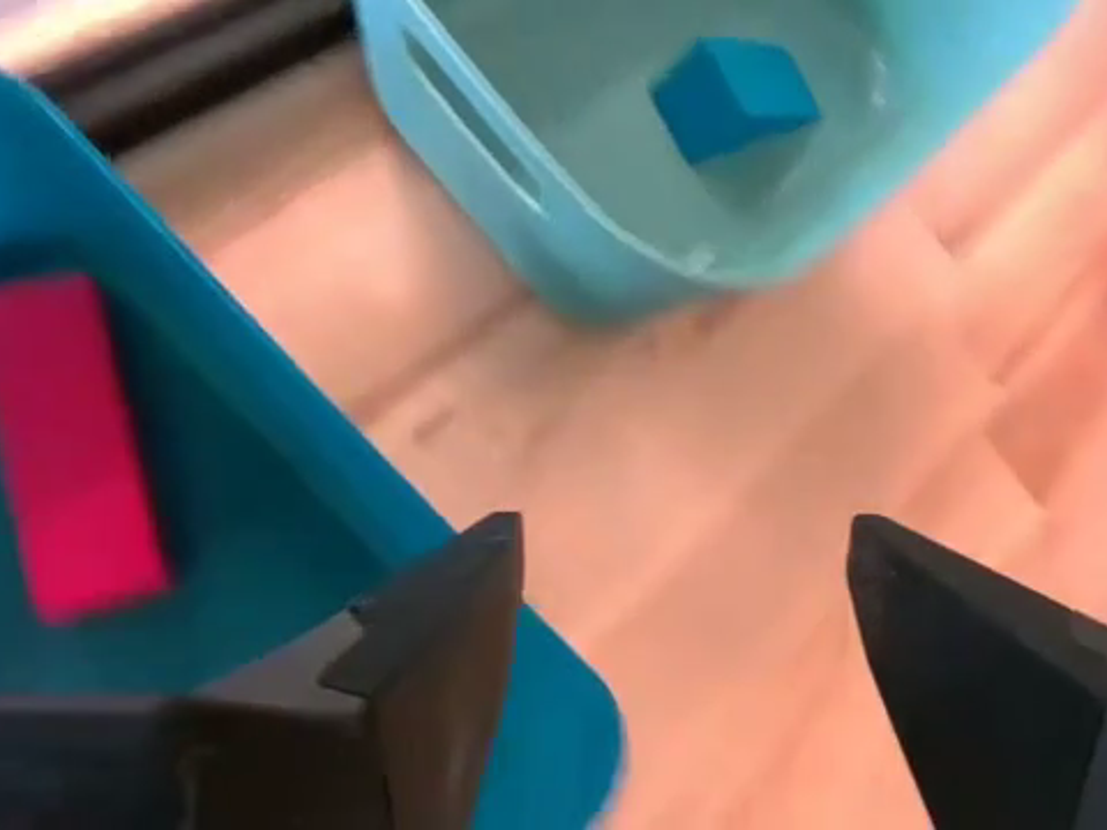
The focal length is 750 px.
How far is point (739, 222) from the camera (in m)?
0.255
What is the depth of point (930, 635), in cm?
8.4
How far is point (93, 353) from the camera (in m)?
0.170
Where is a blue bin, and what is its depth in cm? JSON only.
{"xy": [291, 517], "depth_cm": 19.4}
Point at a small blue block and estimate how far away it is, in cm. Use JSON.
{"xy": [732, 95], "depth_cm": 23.6}
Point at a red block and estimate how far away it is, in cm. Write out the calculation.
Location: (40, 335)
Edges: (25, 283), (105, 610)
Apparent size = √((105 - 25)² + (610 - 283)²) = 337 px
Real size ≈ 7.6 cm
Depth = focal length · real size / apparent size = 750 · 7.6 / 337 = 16.9 cm
